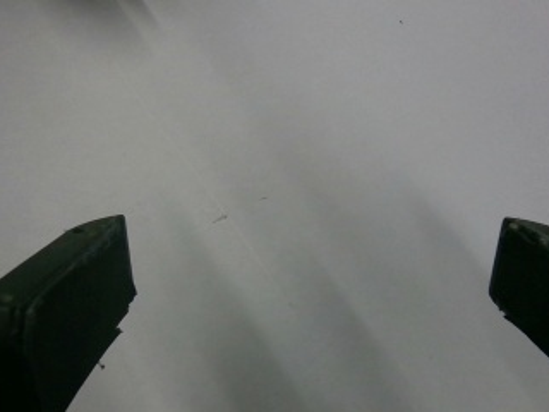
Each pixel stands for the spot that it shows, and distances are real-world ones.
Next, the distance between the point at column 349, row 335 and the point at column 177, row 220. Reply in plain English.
Estimated: 7.5 cm.

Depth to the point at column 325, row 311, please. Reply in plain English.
It's 13.2 cm away.

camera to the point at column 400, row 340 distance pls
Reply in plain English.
That's 13.0 cm.

